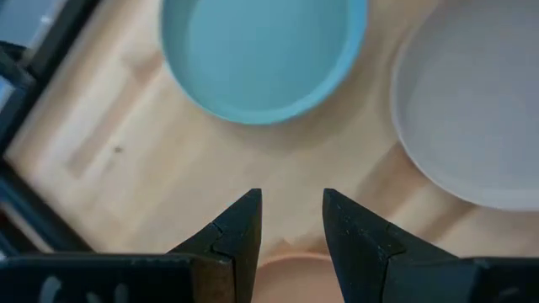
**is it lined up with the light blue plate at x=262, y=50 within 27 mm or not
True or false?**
False

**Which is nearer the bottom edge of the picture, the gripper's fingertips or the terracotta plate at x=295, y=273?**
The terracotta plate at x=295, y=273

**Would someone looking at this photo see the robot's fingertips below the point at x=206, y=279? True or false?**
False

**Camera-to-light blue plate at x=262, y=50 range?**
Approx. 257 mm

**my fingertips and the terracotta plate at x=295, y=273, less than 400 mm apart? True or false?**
True

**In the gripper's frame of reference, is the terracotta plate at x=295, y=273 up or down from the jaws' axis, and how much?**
Down 149 mm

